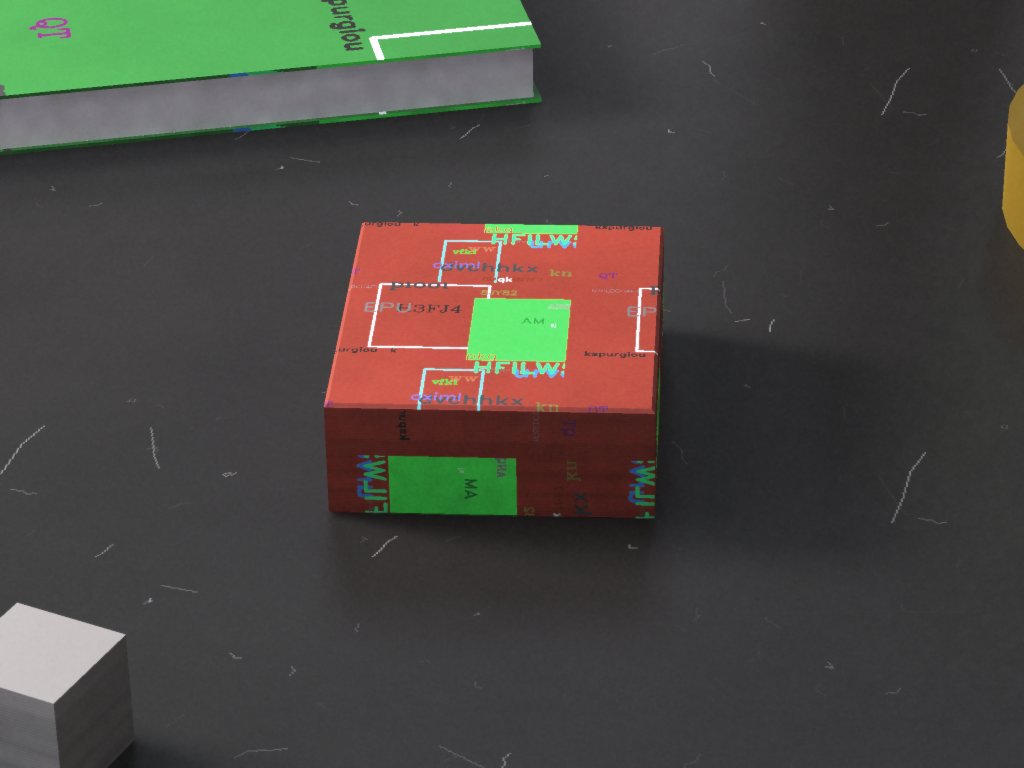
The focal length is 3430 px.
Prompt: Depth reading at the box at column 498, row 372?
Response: 74.7 cm

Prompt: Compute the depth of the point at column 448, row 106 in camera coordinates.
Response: 92.2 cm

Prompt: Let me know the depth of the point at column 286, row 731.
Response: 68.3 cm

